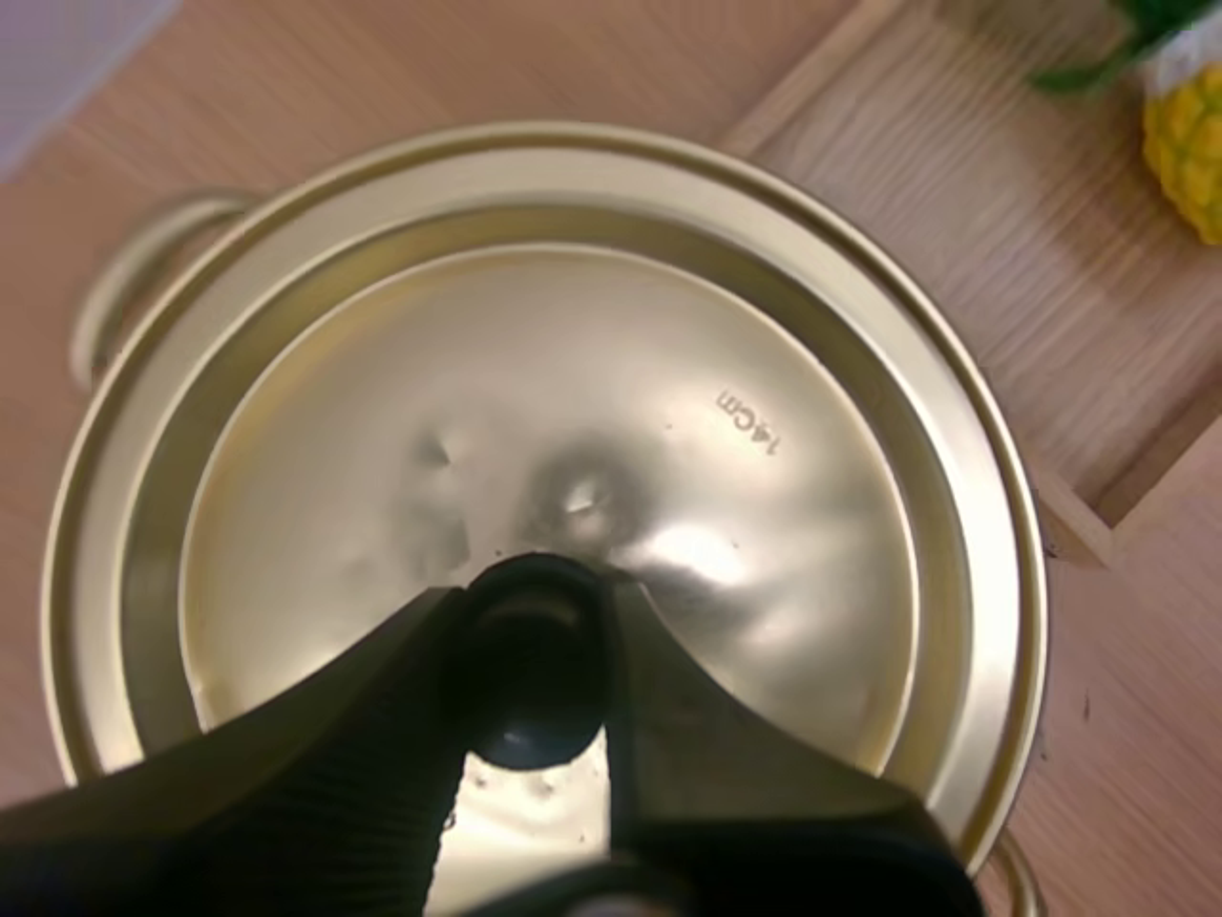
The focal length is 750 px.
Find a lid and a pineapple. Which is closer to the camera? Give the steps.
Lid: pixel (485, 344), depth ≈ 14.3 cm
Pineapple: pixel (1177, 33), depth ≈ 18.1 cm
Compare the depths: 14.3 < 18.1
Closer: lid
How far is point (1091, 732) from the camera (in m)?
0.23
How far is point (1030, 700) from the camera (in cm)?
13.5
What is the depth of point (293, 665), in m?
0.14
